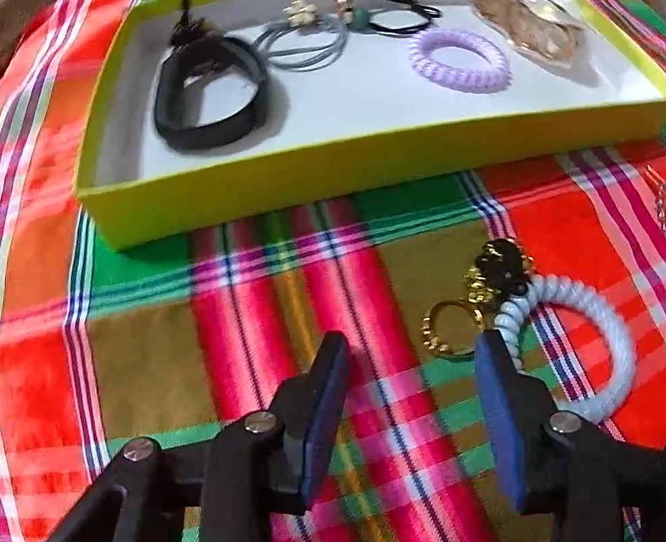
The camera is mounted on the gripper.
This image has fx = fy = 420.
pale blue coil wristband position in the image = (x=572, y=352)
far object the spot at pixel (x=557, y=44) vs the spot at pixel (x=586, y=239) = The spot at pixel (x=557, y=44)
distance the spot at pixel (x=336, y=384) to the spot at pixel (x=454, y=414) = 41 millimetres
